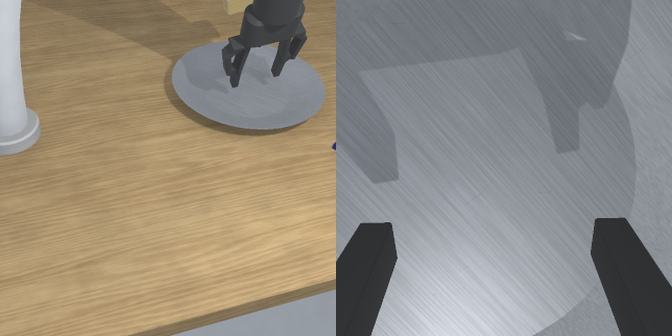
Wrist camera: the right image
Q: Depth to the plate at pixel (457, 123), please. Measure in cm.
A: 12.9 centimeters
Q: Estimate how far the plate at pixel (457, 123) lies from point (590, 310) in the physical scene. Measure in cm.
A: 9.4 centimeters
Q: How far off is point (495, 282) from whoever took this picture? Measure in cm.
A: 13.9 centimeters
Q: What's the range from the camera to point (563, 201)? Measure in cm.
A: 14.1 centimeters
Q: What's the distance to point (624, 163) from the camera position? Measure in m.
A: 0.144 meters
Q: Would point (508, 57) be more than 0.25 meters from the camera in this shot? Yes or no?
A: no
